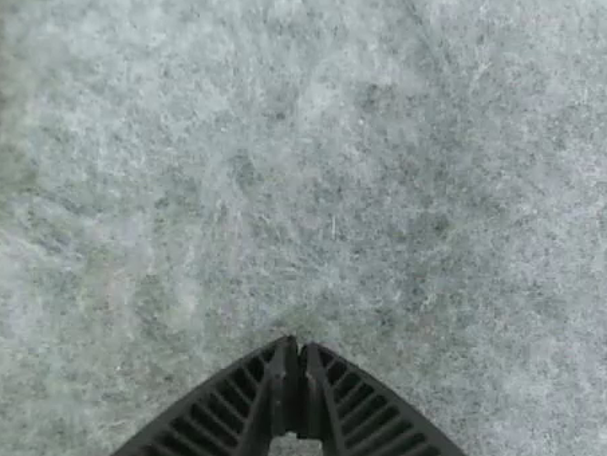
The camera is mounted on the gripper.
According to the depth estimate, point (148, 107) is 15.2 centimeters from the camera.
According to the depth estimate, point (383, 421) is 10.5 centimeters from the camera.
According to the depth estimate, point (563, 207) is 16.9 centimeters from the camera.
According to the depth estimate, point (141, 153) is 14.9 centimeters from the camera.
